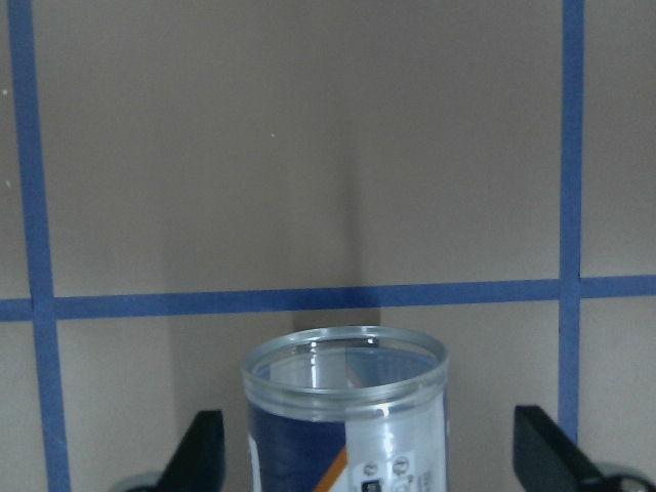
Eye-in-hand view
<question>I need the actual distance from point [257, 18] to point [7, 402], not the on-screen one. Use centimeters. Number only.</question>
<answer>20.3</answer>
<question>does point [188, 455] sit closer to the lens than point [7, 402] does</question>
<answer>Yes.</answer>
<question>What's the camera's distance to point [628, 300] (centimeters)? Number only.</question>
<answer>22.6</answer>
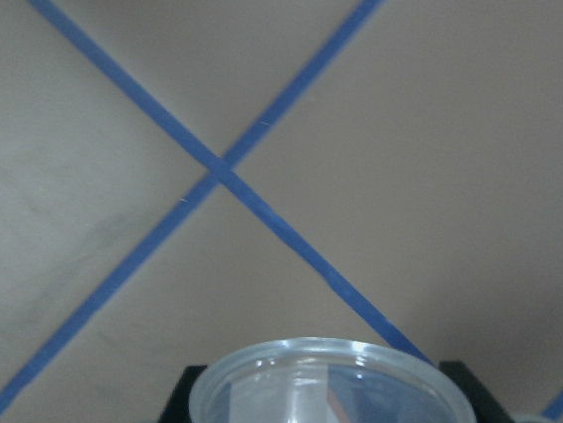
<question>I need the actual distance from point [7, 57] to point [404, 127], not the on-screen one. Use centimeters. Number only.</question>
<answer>24.6</answer>
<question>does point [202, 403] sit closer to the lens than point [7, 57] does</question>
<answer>Yes.</answer>
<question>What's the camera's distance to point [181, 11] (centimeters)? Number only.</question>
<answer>28.3</answer>
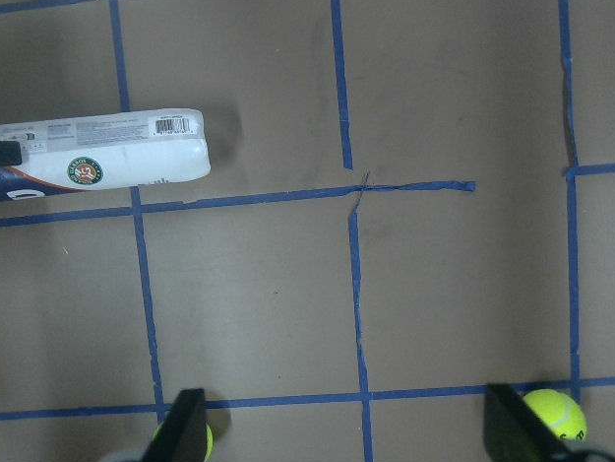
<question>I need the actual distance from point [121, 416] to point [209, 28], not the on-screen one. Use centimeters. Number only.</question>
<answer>46.6</answer>
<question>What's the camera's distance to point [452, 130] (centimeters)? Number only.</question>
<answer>50.1</answer>
